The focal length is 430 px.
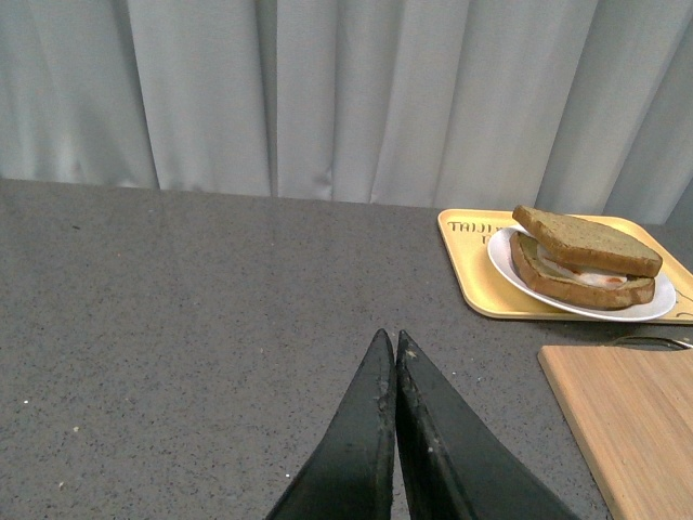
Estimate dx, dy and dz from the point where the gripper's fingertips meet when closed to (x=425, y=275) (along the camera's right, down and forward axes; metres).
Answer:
(0.089, -0.010, 0.437)

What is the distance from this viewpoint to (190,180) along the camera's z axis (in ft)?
2.23

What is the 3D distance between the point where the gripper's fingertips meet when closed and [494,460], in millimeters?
42

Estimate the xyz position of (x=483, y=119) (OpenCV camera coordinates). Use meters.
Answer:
(0.192, -0.205, 0.602)

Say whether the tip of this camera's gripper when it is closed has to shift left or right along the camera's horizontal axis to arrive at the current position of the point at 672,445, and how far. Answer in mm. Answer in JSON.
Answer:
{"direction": "right", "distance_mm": 256}

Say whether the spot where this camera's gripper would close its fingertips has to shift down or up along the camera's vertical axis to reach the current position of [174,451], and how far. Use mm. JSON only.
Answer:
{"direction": "down", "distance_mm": 120}

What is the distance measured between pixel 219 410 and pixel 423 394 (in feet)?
1.06

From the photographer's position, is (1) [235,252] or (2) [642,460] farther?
(1) [235,252]

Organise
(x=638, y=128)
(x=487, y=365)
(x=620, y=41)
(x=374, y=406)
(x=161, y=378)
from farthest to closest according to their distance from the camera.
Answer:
1. (x=638, y=128)
2. (x=620, y=41)
3. (x=487, y=365)
4. (x=161, y=378)
5. (x=374, y=406)

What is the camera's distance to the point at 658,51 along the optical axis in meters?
0.54

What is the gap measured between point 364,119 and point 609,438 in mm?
475

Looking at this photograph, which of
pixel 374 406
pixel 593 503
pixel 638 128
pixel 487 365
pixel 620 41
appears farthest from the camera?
pixel 638 128

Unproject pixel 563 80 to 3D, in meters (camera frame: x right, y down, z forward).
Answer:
(0.287, -0.245, 0.564)

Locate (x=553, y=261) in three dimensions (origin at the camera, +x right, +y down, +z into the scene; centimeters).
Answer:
(23.3, -0.5, 48.2)

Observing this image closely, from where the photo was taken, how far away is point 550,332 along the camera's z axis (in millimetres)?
468

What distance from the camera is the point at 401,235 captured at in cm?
61.7

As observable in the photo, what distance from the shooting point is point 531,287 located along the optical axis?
18.50 inches

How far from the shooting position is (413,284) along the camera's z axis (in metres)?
0.52

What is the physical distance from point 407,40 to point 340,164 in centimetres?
19.3

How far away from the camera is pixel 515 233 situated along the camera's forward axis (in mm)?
546

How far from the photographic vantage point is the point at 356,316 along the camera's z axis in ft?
1.53

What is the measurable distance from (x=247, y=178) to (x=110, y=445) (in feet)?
1.44

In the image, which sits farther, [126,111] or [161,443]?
[126,111]

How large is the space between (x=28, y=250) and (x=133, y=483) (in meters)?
0.38

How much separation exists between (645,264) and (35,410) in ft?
1.95

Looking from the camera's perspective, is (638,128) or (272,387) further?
(638,128)

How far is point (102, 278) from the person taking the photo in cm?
49.6
